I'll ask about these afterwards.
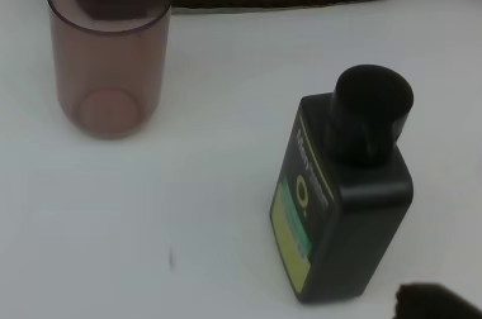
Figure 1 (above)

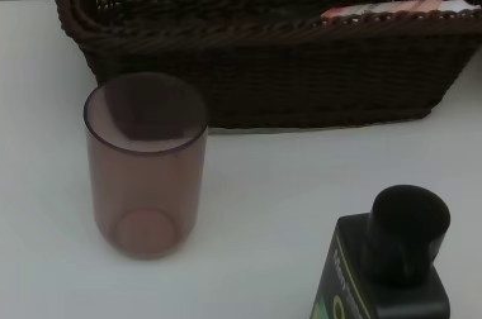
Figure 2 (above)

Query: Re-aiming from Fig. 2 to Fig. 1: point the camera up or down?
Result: Down.
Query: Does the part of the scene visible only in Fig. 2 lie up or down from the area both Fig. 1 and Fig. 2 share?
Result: Up.
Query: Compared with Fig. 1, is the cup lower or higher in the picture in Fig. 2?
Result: Lower.
